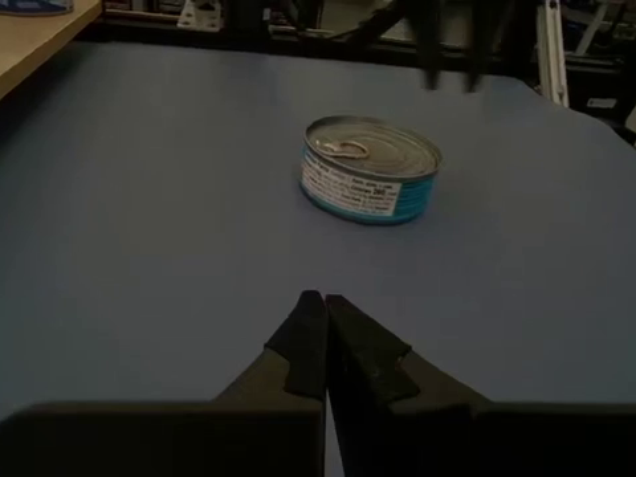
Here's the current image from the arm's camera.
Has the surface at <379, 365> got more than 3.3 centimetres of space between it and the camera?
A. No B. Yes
B

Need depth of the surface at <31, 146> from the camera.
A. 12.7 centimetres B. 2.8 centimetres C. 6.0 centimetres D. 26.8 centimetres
D

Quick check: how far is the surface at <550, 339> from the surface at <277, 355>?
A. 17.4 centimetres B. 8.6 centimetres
A

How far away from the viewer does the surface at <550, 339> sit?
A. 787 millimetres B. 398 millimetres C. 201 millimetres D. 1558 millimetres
C

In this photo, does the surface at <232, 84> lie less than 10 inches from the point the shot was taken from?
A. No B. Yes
A

